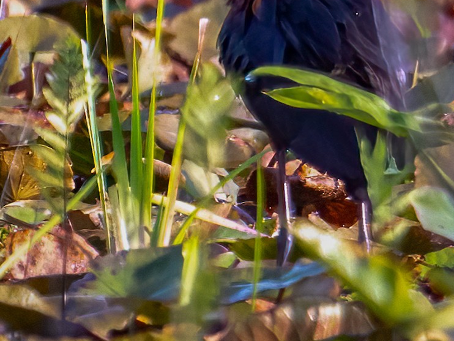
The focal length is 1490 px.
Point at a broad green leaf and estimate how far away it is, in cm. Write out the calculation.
Pixel: (341, 100)
Opposite edges: (253, 71), (431, 128)
Apparent span = √((431 - 253)² + (128 - 71)²) = 187 px
True span ≈ 10.9 cm
Distance from the camera = focal length × true span / apparent span = 1490 × 10.9 / 187 = 86.9 cm
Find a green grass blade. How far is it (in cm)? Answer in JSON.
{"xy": [152, 117], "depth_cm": 102.3}
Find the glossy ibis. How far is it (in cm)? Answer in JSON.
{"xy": [287, 0], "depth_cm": 126.1}
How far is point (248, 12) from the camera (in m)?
1.280
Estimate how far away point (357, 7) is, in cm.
125.9
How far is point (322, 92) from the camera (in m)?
0.863
